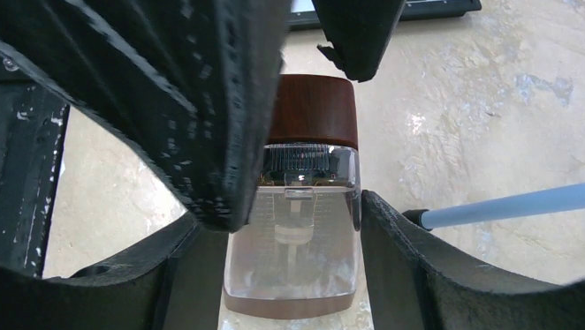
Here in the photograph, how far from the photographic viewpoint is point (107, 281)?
0.212 feet

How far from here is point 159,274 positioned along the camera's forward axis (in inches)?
2.92

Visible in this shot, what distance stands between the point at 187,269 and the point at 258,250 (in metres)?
0.058

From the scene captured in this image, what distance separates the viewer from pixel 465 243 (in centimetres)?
30.6

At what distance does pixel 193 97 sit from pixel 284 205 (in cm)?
6.4

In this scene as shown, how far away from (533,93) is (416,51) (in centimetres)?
11.5

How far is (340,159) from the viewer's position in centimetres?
11.6

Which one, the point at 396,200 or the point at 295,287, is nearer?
the point at 295,287

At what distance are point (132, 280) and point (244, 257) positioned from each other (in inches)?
3.37

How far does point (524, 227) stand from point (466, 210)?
0.325ft

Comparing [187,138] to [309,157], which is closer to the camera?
[187,138]

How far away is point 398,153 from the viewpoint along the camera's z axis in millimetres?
331

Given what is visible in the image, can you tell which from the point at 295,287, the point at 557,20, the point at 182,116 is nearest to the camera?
the point at 182,116

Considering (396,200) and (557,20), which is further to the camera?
(557,20)

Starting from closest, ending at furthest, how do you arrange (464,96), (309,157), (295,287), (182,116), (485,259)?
(182,116) < (309,157) < (295,287) < (485,259) < (464,96)

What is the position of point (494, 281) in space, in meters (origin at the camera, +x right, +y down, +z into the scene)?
(0.035, 0.020, 0.065)

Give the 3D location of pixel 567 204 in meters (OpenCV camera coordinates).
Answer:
(0.144, 0.021, 0.197)

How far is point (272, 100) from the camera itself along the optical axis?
0.061 m

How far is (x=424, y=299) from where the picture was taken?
76 millimetres

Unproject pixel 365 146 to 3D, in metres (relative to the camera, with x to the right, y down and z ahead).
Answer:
(0.063, -0.016, 0.332)

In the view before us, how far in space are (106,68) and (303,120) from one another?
2.50 inches

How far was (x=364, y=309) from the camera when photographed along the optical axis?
289mm
